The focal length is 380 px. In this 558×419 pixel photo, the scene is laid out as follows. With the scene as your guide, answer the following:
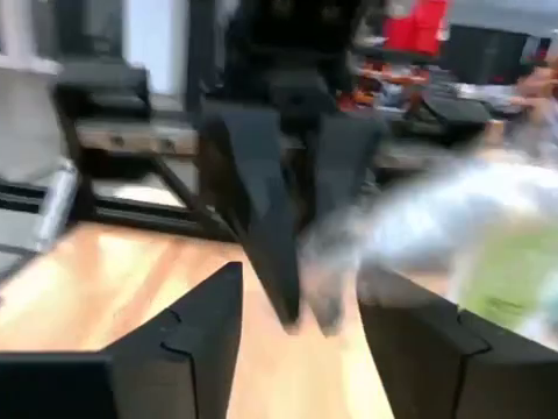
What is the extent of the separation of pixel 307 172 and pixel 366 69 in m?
2.058

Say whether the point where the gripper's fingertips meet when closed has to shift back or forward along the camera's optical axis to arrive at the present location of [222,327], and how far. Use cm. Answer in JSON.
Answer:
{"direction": "back", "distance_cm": 3.4}

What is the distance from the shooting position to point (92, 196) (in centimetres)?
61.5

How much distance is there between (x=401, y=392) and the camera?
8.0 cm

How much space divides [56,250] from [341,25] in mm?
539

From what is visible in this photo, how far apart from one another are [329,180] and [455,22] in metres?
5.056

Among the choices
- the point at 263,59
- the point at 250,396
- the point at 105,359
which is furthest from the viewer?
the point at 250,396

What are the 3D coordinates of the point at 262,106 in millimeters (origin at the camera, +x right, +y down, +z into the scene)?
(-8, -46, 168)

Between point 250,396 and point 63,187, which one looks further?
point 63,187

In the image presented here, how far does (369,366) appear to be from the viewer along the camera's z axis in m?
0.416

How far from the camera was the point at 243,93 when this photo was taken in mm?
168

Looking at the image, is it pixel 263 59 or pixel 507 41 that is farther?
pixel 507 41

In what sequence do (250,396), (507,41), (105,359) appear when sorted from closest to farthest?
1. (105,359)
2. (250,396)
3. (507,41)

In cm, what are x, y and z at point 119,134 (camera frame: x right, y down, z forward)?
(-7.1, -3.3, 16.4)

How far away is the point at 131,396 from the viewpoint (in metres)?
0.037

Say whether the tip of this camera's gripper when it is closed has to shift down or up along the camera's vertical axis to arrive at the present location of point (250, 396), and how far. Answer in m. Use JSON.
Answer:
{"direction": "down", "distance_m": 0.159}

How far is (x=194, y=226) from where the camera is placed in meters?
0.631

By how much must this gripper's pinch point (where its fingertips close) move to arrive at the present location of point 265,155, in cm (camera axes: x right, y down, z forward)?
(-1.1, -4.0, 3.4)

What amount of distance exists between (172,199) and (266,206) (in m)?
0.628

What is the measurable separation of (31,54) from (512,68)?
205.53 inches

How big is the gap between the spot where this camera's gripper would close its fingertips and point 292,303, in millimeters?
19

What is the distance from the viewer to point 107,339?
397mm

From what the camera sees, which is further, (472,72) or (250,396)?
(472,72)

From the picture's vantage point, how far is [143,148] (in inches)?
6.57

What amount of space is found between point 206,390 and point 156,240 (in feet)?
1.883

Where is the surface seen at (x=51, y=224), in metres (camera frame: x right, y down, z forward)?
(-0.338, 0.021, 0.541)

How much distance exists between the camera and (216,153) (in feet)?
0.483
